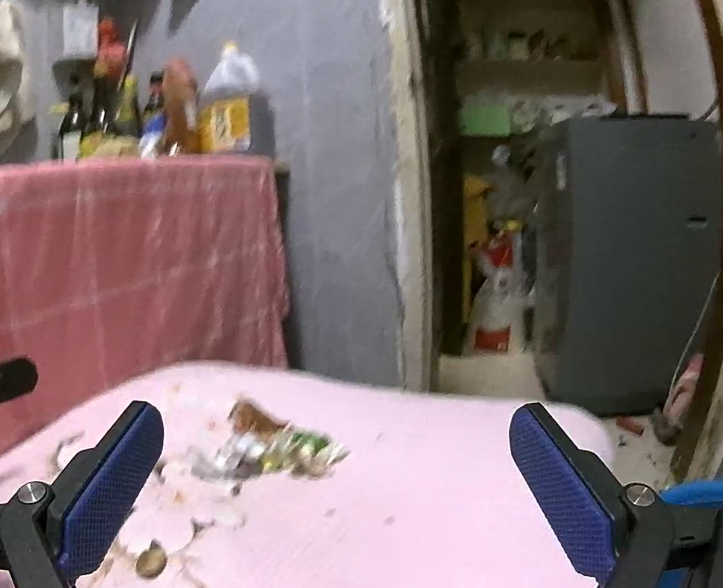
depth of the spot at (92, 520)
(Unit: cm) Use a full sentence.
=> The distance between the camera and the spot at (92, 520) comes out to 6.0 centimetres.
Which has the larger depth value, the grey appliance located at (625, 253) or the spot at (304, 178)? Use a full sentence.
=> When the grey appliance located at (625, 253) and the spot at (304, 178) are compared by camera distance, the farther is the grey appliance located at (625, 253).
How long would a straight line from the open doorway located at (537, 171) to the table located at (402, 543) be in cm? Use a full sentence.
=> The distance of the open doorway located at (537, 171) from the table located at (402, 543) is about 140.4 centimetres.
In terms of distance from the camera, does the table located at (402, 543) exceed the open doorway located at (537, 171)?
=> No
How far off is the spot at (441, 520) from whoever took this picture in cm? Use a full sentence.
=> The camera sees the spot at (441, 520) at a depth of 21.3 centimetres.
